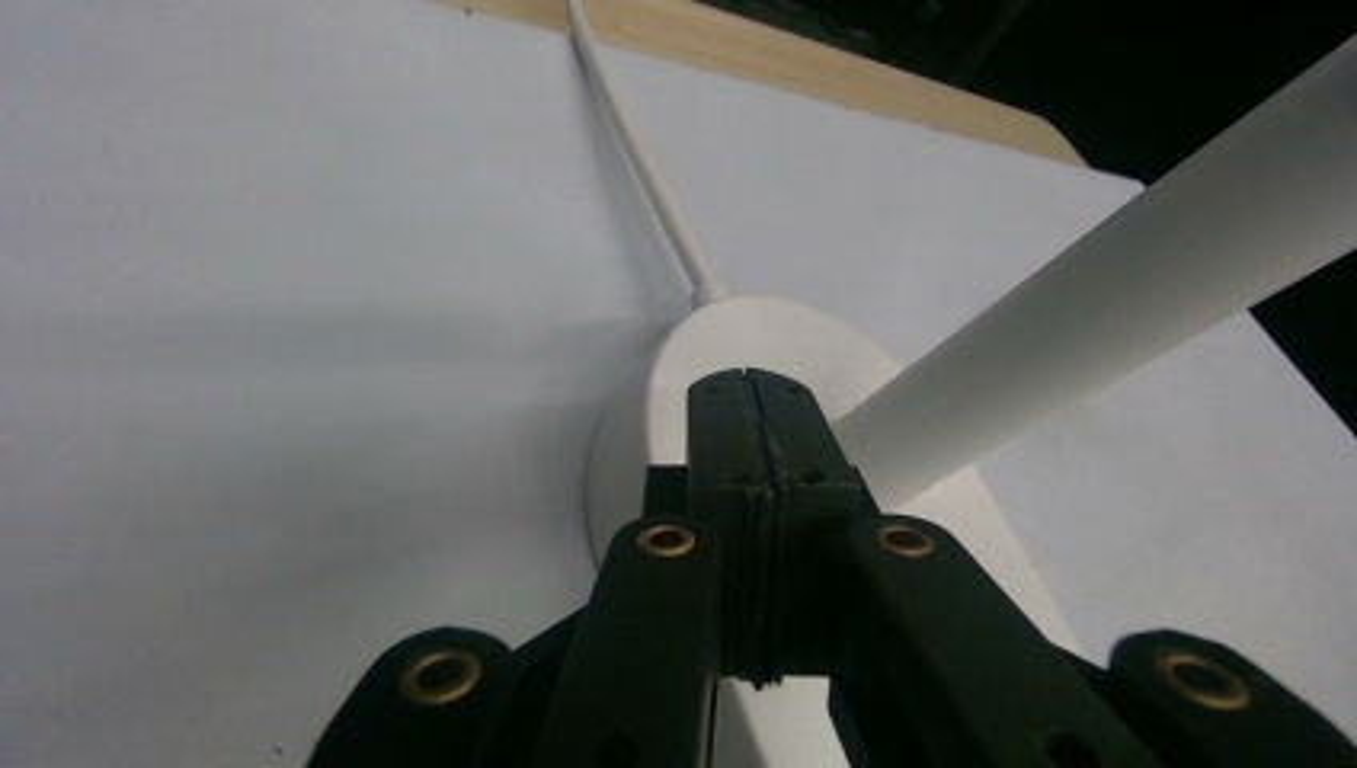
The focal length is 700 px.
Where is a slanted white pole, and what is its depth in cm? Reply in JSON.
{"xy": [1246, 219], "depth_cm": 8.8}
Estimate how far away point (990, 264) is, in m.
0.333
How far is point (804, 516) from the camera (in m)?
0.077
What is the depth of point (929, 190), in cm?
34.3
